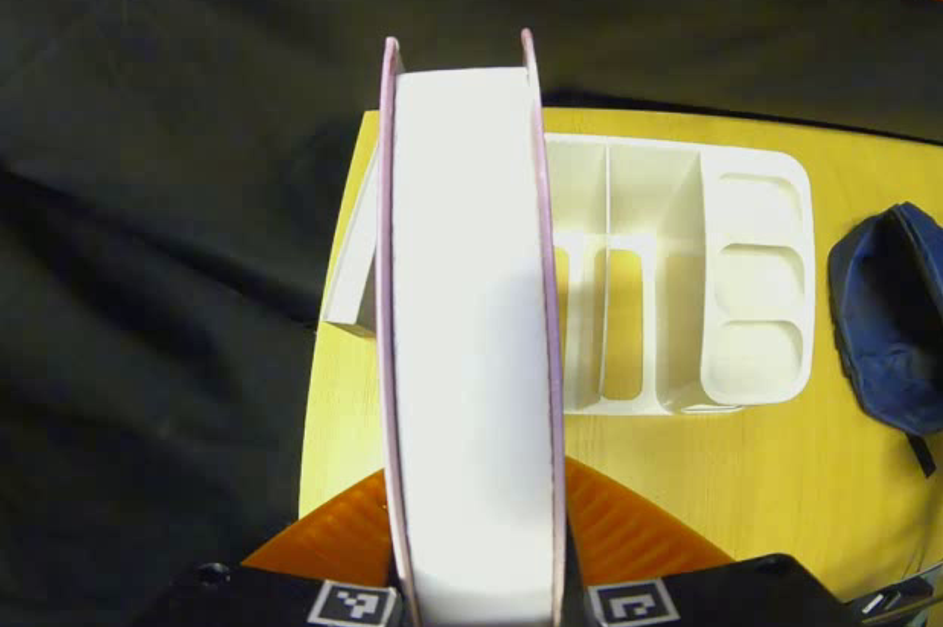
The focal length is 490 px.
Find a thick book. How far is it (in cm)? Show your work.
Position in the image: (471, 337)
Edges: (379, 371), (561, 359)
Size in the image = √((561 - 379)² + (371 - 359)²) = 182 px
Actual size ≈ 4.0 cm
Distance = focal length · actual size / size in the image = 490 · 4.0 / 182 = 10.8 cm
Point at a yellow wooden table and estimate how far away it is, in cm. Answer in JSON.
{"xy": [776, 474], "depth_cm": 42.2}
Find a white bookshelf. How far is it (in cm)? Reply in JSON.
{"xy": [692, 276], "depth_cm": 39.9}
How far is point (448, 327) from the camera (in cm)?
10.5
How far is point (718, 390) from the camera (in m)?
0.343
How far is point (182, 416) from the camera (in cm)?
59.4
